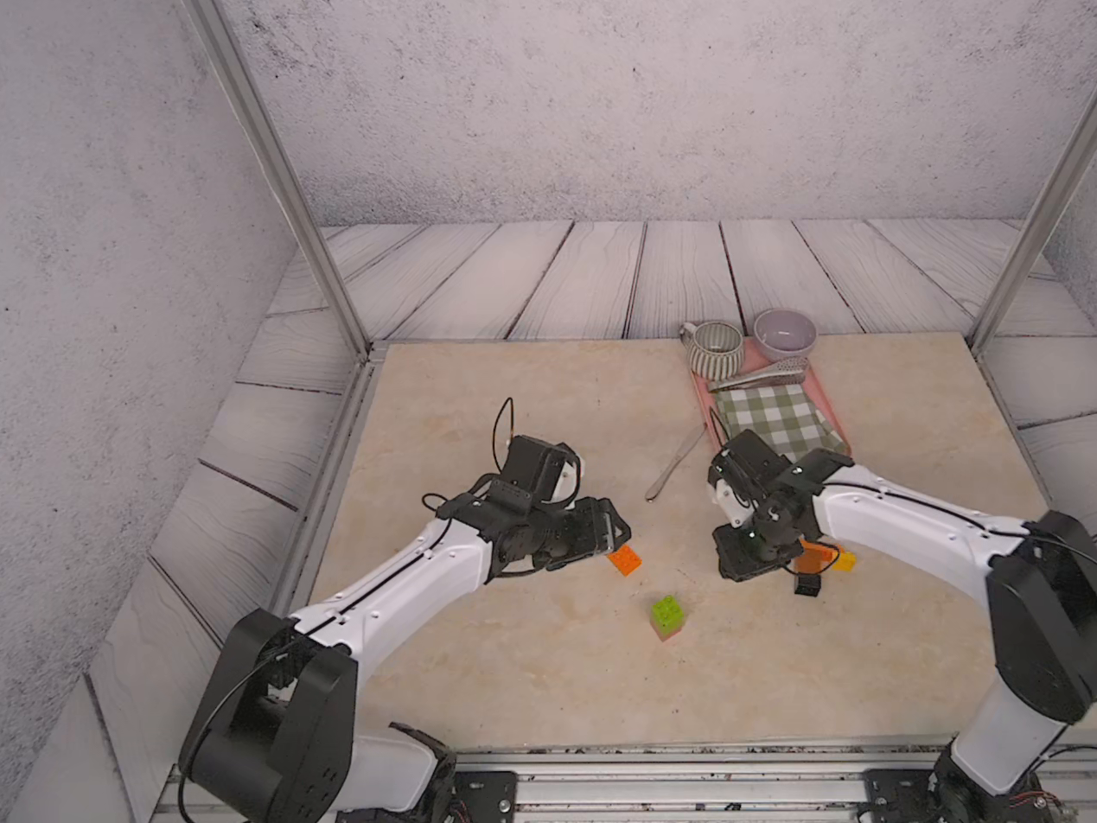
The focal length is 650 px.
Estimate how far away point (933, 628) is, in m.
0.881
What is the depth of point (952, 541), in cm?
51.6
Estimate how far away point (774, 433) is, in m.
1.084
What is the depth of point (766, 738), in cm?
80.0
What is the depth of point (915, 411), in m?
1.130
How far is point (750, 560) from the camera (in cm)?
78.3
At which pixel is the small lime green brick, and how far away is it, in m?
(667, 615), 0.845 m
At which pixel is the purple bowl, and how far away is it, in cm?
(781, 334), 120.5 cm
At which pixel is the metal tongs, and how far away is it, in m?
(776, 373), 1.130 m
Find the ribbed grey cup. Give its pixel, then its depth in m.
(716, 349), 1.129 m
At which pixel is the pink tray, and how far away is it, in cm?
(755, 365), 118.6 cm
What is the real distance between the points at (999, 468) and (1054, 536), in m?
0.641
